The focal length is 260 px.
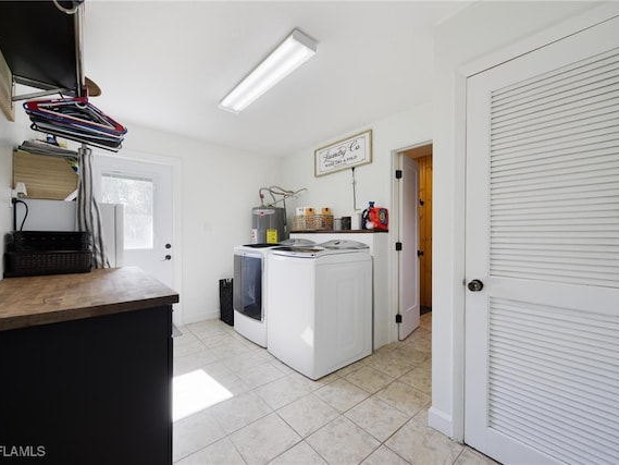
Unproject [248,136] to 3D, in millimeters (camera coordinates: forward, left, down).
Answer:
(3390, 772, -1234)

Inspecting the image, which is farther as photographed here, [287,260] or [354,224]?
[354,224]

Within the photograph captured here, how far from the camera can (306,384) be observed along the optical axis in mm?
2026

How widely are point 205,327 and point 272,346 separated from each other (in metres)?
1.27

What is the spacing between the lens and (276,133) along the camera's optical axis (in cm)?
326

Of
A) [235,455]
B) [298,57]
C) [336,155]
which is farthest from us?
[336,155]

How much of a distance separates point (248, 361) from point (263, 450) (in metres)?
1.06

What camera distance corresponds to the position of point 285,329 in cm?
235

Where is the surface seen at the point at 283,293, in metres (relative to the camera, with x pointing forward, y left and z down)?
(2.37, 0.23, 0.55)

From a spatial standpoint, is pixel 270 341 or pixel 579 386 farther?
pixel 270 341

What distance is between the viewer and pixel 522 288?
122 centimetres

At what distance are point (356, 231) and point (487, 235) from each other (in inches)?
56.7

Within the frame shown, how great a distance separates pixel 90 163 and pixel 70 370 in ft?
4.25

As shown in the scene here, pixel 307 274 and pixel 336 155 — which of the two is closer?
pixel 307 274

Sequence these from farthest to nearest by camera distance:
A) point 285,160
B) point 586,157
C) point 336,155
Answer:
point 285,160 → point 336,155 → point 586,157

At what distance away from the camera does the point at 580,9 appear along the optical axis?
1068mm

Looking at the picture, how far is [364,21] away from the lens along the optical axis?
1517 millimetres

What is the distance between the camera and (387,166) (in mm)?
2731

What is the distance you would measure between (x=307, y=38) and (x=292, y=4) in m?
0.23

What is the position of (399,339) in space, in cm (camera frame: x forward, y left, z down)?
(281, -100, 117)

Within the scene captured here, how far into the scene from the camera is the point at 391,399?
71.8 inches

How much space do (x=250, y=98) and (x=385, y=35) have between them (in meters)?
1.23

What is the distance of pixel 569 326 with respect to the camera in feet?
3.63
